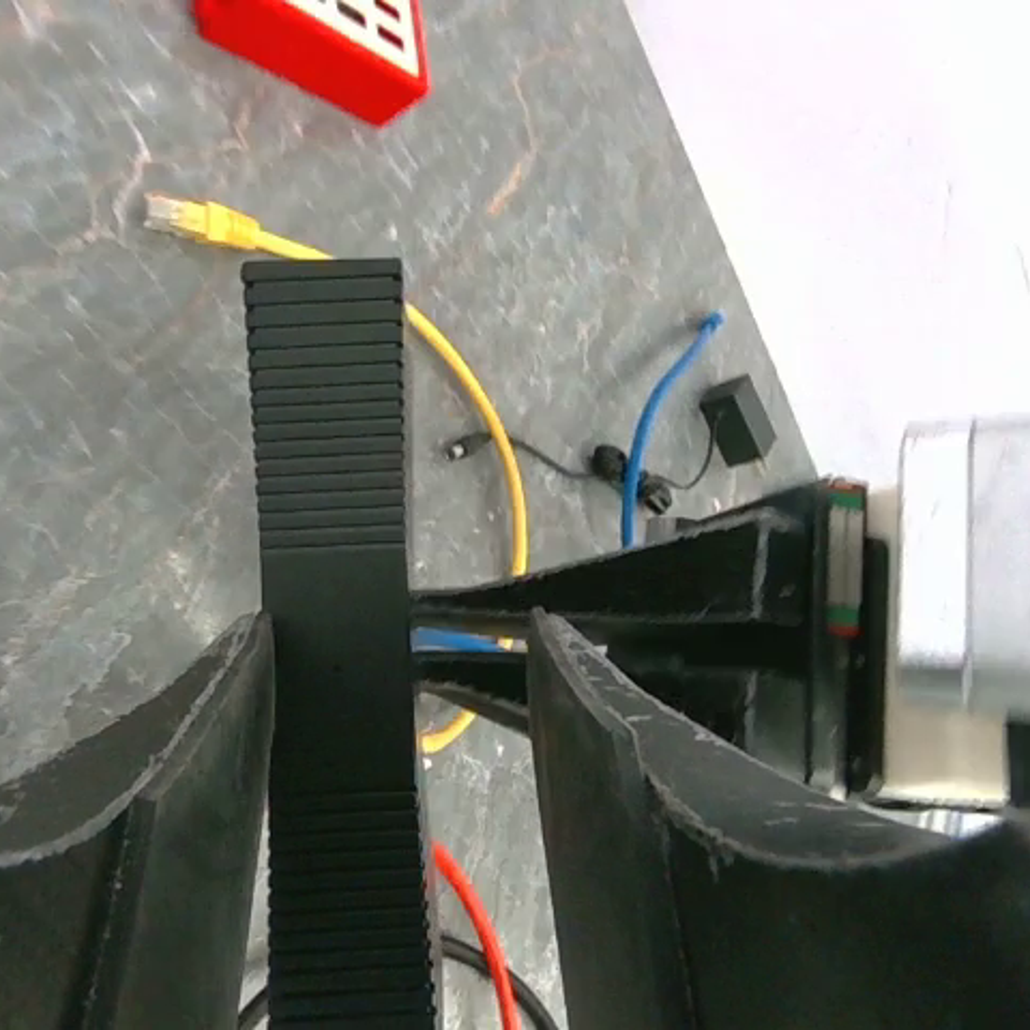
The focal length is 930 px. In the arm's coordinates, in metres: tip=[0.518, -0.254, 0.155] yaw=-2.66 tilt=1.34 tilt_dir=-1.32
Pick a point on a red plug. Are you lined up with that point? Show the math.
Red plug: at (342, 43)
Spot straight below the gripper: (27, 729)
Gap right in the picture ≈ 0.068 m
Gap up in the picture ≈ 0.267 m
Picture right, in the arm's axes = (cos(yaw), sin(yaw)) = (cos(-2.66), sin(-2.66)) = (-0.886, -0.463)
Picture up, in the arm's axes = (-sin(yaw), cos(yaw)) = (0.463, -0.886)
Move = gap right · picture right + gap up · picture up = 0.068 · (-0.886, -0.463) + 0.267 · (0.463, -0.886) = (0.063, -0.268) m
Target = tip + move = (0.518, -0.254) + (0.063, -0.268) = (0.581, -0.522) m
Length of the move = √(0.063² + (-0.268)²) = 0.275 m
Lined up (within 0.02 m)? 0.275 ≥ 0.02, so no
